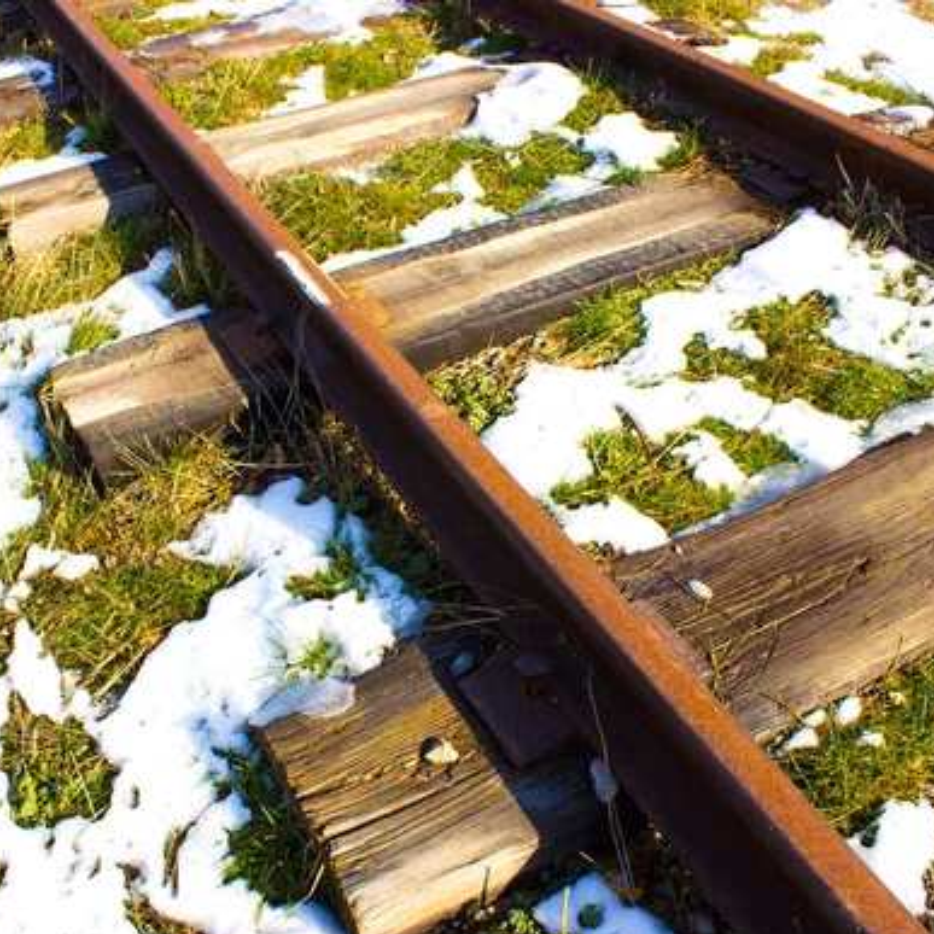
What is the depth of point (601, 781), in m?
2.19
